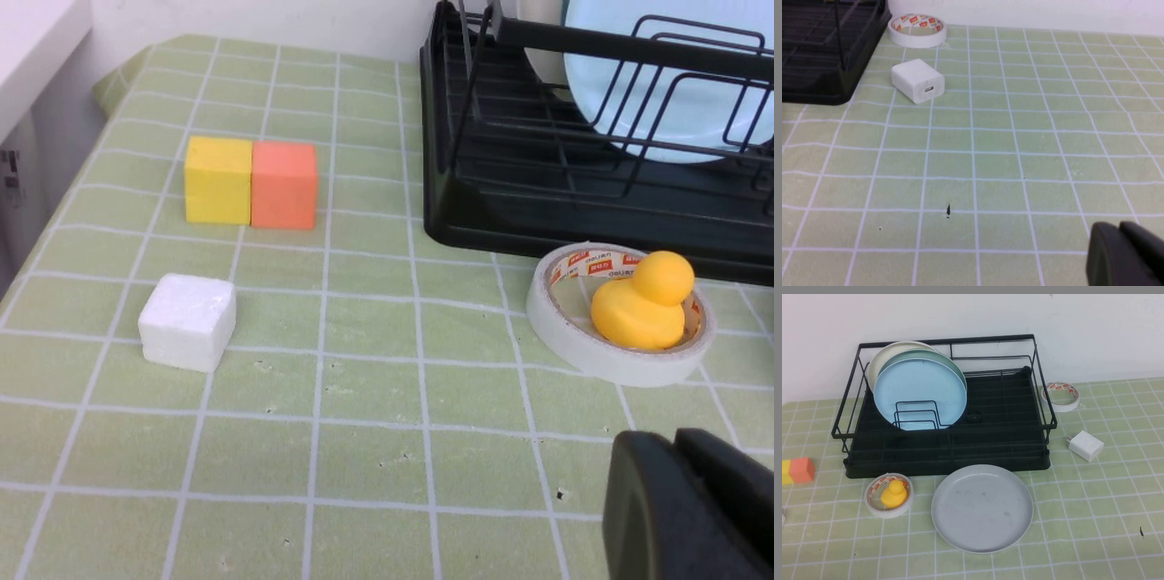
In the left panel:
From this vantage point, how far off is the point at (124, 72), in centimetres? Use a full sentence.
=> From the lens, the point at (124, 72) is about 64.7 centimetres away.
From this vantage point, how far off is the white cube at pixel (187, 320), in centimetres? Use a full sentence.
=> From the lens, the white cube at pixel (187, 320) is about 33.4 centimetres away.
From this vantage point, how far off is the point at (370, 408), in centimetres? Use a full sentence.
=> From the lens, the point at (370, 408) is about 34.3 centimetres away.
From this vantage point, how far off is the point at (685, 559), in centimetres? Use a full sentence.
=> From the lens, the point at (685, 559) is about 7.7 centimetres away.
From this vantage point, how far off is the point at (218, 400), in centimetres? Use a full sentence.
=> From the lens, the point at (218, 400) is about 33.6 centimetres away.
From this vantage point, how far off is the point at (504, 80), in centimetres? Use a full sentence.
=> From the lens, the point at (504, 80) is about 59.3 centimetres away.
